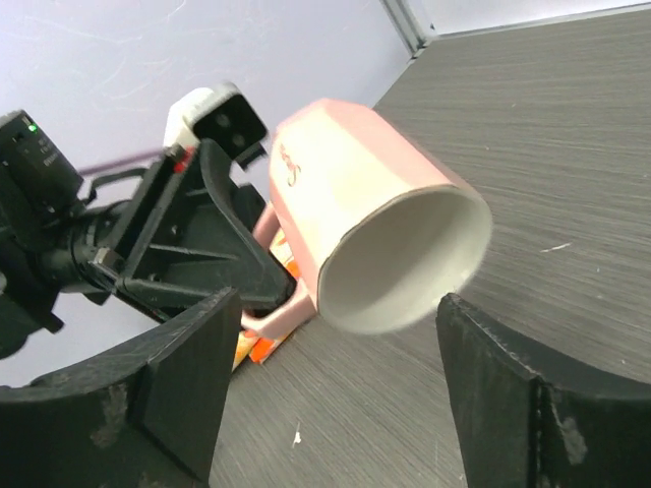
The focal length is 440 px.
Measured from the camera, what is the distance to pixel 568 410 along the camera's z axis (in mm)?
63

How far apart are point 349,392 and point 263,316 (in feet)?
0.77

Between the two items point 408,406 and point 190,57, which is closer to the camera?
point 408,406

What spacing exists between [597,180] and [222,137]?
32.6cm

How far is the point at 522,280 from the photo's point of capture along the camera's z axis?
36.9cm

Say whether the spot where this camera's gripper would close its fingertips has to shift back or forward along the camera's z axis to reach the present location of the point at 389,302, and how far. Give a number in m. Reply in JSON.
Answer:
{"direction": "forward", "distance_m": 0.049}

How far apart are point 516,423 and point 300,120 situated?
0.577 feet

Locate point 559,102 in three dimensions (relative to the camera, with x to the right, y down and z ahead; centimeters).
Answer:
(26.1, -15.8, 47.6)

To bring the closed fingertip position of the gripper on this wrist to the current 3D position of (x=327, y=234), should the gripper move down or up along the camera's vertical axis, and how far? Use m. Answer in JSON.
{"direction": "up", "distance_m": 0.024}

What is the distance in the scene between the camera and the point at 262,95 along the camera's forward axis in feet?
2.39

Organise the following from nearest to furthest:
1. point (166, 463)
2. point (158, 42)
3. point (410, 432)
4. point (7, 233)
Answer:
1. point (166, 463)
2. point (7, 233)
3. point (410, 432)
4. point (158, 42)

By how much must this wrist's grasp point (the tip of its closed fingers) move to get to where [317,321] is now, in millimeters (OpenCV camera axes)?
(-12, 68, 347)

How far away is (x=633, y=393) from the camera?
62 mm

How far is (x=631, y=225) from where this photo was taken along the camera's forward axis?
1.110ft

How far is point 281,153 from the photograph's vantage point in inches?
8.55

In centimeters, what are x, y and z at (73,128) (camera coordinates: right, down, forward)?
(-33.9, -15.6, 60.7)

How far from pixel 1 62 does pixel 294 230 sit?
1.859 feet

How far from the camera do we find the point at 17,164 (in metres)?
0.25

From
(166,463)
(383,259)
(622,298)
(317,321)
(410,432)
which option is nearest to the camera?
(166,463)

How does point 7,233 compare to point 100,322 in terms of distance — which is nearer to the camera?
point 7,233

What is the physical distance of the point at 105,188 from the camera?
64.3 cm

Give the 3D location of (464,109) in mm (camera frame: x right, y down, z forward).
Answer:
(186, -180, 580)

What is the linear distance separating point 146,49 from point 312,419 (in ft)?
1.77

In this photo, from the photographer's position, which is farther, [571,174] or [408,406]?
[571,174]

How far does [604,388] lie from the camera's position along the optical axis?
0.218 feet

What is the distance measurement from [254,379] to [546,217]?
35.1 centimetres

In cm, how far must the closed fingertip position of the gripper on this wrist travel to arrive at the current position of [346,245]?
3.9
